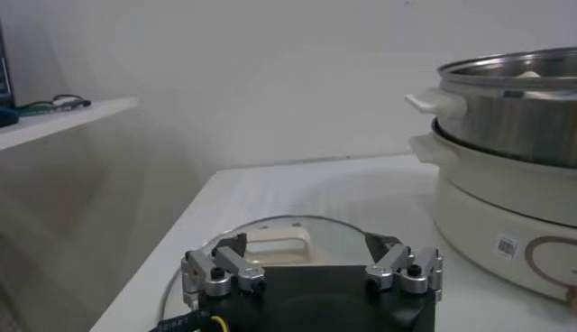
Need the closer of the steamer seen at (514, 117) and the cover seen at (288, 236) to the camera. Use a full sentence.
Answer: Looking at the steamer seen at (514, 117) and the cover seen at (288, 236), what sits nearer the lens is the steamer.
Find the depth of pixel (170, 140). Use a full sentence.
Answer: The camera is separated from pixel (170, 140) by 29 inches.
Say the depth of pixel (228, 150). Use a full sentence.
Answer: Pixel (228, 150) sits 29 inches from the camera.
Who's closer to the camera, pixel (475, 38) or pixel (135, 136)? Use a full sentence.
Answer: From the camera's viewpoint, the closer of pixel (475, 38) and pixel (135, 136) is pixel (475, 38).
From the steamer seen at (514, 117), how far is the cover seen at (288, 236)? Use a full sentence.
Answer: Measured in 3D, the distance from the steamer seen at (514, 117) to the cover seen at (288, 236) is 10 inches.
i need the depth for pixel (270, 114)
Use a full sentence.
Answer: The distance from the camera to pixel (270, 114) is 27 inches.
